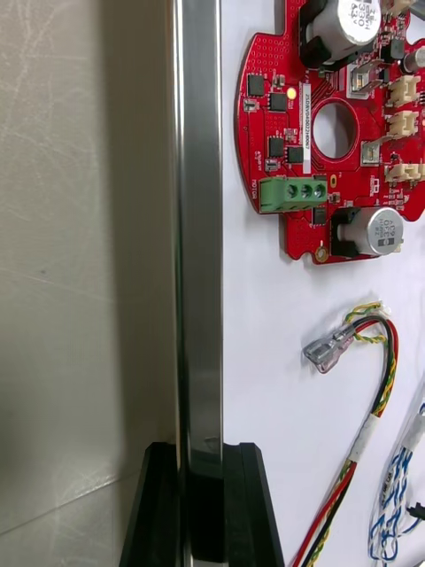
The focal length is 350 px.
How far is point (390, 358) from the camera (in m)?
0.166
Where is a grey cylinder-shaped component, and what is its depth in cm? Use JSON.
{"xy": [372, 231], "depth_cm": 11.1}
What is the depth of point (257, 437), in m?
0.131
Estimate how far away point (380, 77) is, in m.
0.120
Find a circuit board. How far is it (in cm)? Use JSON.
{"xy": [278, 104], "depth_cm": 11.0}
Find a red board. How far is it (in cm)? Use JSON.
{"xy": [353, 183], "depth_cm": 12.5}
